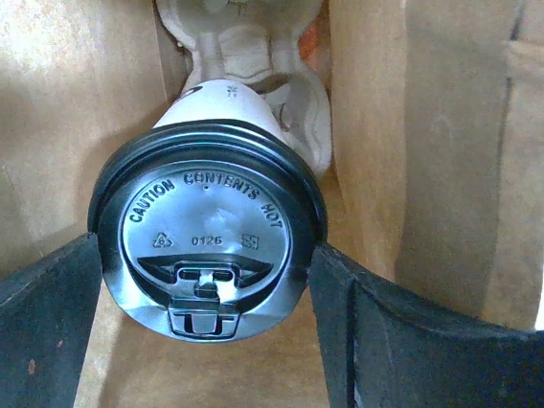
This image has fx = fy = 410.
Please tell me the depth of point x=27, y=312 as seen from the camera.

Roughly 85 mm from the viewpoint.

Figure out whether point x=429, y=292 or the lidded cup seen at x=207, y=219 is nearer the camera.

Point x=429, y=292 is in front.

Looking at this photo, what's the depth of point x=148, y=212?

It's about 132 mm away.

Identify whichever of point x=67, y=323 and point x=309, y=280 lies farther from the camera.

Point x=309, y=280.

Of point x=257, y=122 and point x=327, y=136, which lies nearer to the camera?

Point x=257, y=122 sits closer.

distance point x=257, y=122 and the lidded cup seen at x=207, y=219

It comes to 44 mm.

